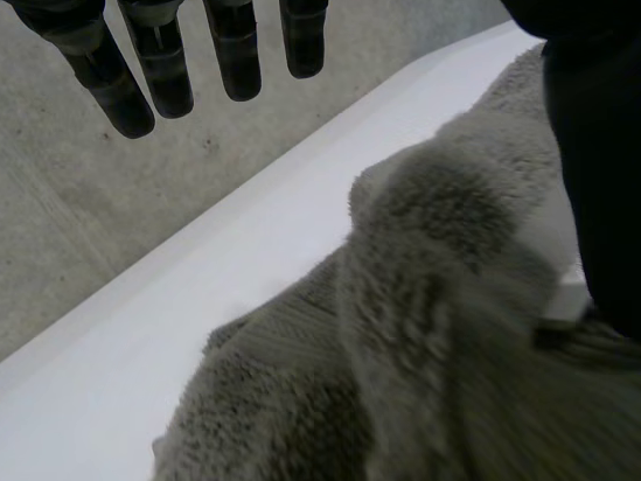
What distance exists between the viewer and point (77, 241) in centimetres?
56.4

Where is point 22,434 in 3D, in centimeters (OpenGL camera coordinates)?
(-19.1, -12.5, -28.6)

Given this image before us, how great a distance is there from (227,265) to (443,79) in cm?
35.2

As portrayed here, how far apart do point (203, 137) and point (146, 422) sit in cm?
49.9

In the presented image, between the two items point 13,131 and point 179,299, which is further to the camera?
point 13,131

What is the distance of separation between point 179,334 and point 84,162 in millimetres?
377

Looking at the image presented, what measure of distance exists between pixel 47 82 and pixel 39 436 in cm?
43.8

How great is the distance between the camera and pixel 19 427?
0.992 feet

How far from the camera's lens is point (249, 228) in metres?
0.426

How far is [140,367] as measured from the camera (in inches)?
11.00

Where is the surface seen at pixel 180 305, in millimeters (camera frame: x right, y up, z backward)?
(-105, -49, -342)

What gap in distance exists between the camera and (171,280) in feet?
1.362

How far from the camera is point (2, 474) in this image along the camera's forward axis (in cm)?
25.3

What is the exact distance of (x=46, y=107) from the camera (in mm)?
541

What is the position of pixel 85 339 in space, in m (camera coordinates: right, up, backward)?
(-0.209, -0.088, -0.402)

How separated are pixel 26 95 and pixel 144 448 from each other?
49.9 cm

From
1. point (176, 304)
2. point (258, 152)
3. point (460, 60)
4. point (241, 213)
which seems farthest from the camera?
point (258, 152)

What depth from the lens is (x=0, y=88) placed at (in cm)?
51.6

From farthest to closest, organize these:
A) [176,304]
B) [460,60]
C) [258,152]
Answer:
[258,152]
[460,60]
[176,304]

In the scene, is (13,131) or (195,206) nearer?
(13,131)

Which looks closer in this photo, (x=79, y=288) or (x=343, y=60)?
(x=79, y=288)

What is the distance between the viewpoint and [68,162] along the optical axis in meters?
0.556

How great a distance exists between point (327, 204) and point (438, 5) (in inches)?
28.70
